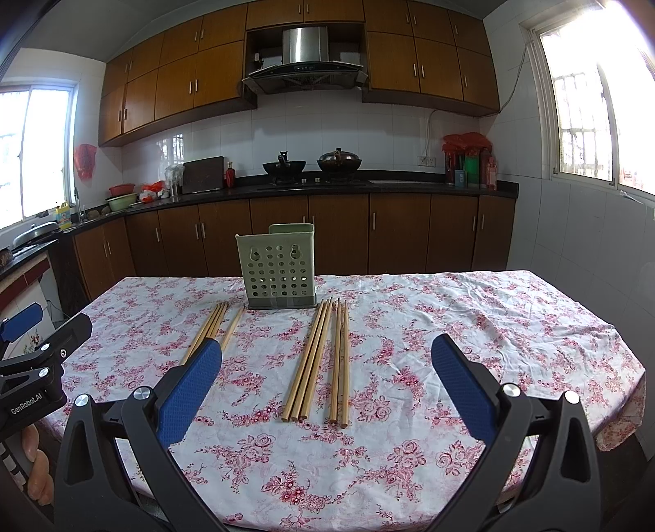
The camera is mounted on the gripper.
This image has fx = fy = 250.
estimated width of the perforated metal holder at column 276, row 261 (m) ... 0.122
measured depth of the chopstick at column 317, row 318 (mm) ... 397
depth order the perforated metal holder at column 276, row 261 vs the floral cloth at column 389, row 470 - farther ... perforated metal holder
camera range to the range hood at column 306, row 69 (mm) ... 1269
